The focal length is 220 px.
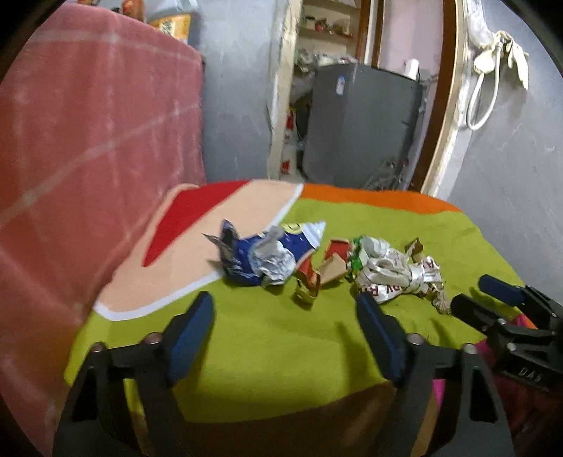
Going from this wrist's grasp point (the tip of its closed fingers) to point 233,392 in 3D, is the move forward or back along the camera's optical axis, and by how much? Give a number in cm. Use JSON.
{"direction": "back", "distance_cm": 4.1}

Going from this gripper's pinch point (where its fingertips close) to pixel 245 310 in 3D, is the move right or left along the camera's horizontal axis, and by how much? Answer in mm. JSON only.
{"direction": "left", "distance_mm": 24}

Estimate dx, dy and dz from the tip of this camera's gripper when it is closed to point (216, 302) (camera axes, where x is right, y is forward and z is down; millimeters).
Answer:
(-43, 2, 8)

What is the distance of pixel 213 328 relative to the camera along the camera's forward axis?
0.117 metres

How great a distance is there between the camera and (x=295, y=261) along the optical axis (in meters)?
0.174

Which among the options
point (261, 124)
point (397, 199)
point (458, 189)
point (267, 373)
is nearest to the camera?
point (267, 373)

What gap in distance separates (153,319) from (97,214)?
0.111m

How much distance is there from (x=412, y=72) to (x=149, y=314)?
55.70 inches

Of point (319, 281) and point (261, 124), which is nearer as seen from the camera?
point (319, 281)

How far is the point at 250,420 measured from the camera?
79 millimetres

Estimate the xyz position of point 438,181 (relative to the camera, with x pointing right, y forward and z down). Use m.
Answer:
(0.698, 0.757, -0.249)

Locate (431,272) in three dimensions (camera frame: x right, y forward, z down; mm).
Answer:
(132, 157, 32)

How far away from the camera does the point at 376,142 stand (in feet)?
3.270

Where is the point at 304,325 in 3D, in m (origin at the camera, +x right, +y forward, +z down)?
(0.014, 0.132, 0.058)

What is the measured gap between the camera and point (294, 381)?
9.9 cm

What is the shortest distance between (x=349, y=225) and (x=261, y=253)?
0.124 meters

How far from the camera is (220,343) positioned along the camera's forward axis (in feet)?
0.364

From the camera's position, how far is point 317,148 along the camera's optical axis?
4.075 feet

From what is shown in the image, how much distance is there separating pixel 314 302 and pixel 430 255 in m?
0.163

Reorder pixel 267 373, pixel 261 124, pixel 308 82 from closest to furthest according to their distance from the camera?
1. pixel 267 373
2. pixel 261 124
3. pixel 308 82

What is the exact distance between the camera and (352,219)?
24.1 centimetres

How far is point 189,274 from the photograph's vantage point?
14.7 centimetres

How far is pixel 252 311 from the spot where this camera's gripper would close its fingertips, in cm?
2.4

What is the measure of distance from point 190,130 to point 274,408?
0.471 metres

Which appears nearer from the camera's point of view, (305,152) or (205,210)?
(205,210)

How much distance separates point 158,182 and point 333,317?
0.916ft

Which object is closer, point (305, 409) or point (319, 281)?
point (305, 409)
